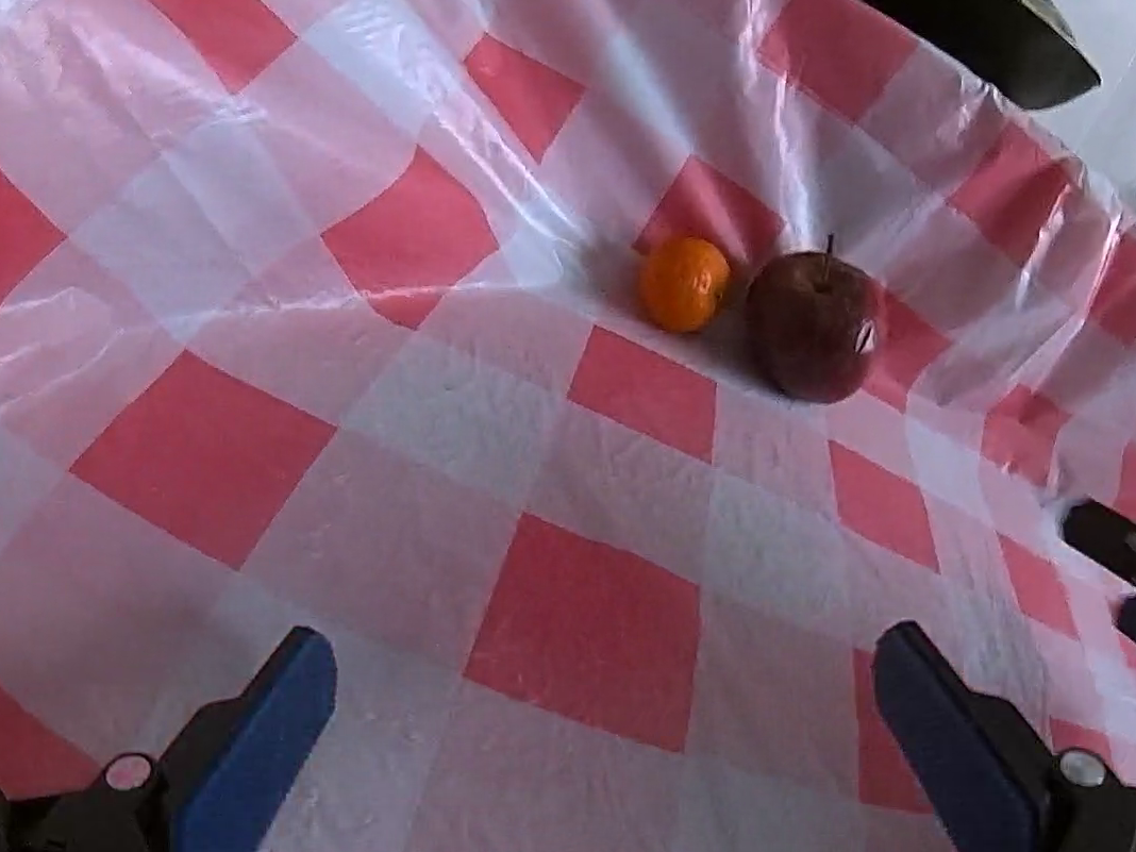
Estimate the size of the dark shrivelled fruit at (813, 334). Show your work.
Real span ≈ 6.7 cm
Opposite edges: (808, 251), (818, 402)
Span in the image = √((818 - 808)² + (402 - 251)²) = 151 px
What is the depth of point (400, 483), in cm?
17.1
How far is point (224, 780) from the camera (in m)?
0.067
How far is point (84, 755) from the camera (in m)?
0.087
